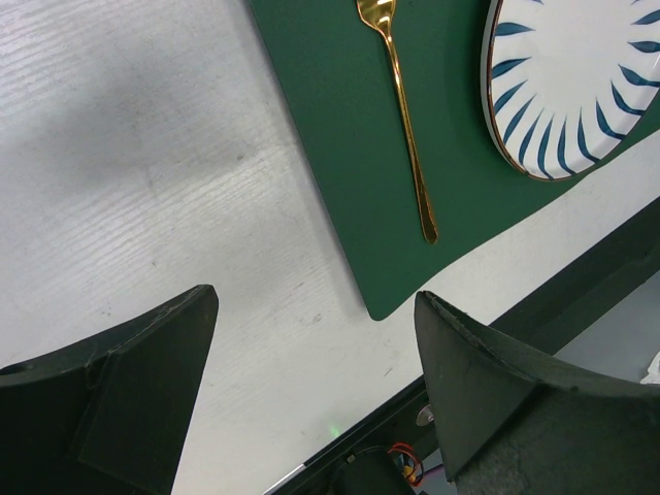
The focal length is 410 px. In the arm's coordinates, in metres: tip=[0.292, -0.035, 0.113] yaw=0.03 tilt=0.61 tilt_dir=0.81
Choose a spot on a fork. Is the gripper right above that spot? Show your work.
Fork: pixel (407, 133)
Going straight down, the gripper lands at: (242, 209)
Error right in the picture ≈ 0.106 m
Error up in the picture ≈ 0.035 m
Picture right, in the arm's axes = (cos(yaw), sin(yaw)) = (cos(0.03), sin(0.03)) = (1.000, 0.030)
Picture up, in the arm's axes = (-sin(yaw), cos(yaw)) = (-0.030, 1.000)
Move = error right · picture right + error up · picture up = 0.106 · (1.000, 0.030) + 0.035 · (-0.030, 1.000) = (0.105, 0.038) m
New position = tip + move = (0.292, -0.035) + (0.105, 0.038) = (0.397, 0.003) m
Distance to move = √(0.105² + 0.038²) = 0.112 m
Lined up (within 0.02 m)? 0.112 ≥ 0.02, so no
